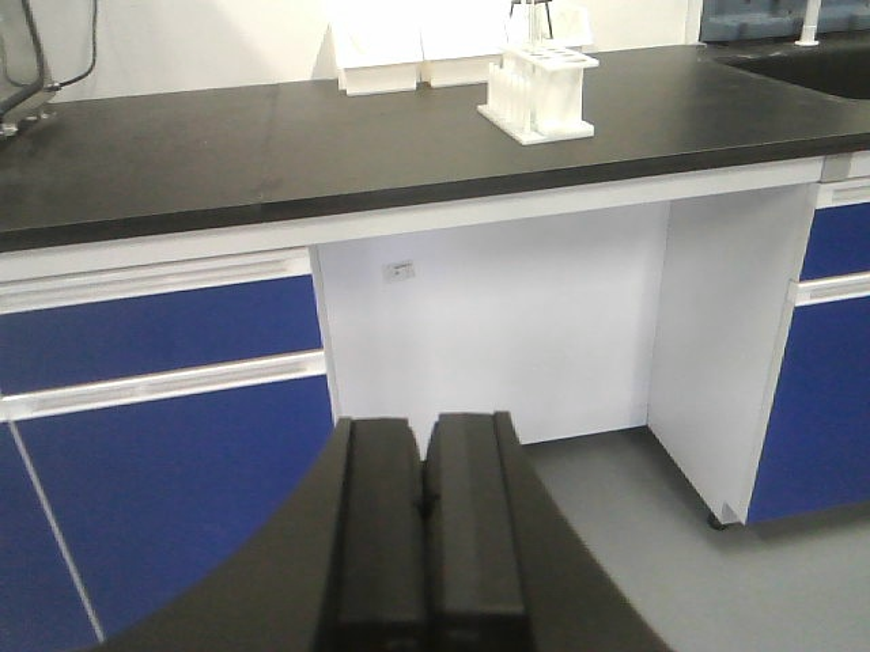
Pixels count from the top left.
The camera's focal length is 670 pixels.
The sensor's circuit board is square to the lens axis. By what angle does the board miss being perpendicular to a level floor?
32°.
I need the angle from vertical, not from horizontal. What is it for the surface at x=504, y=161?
90°.
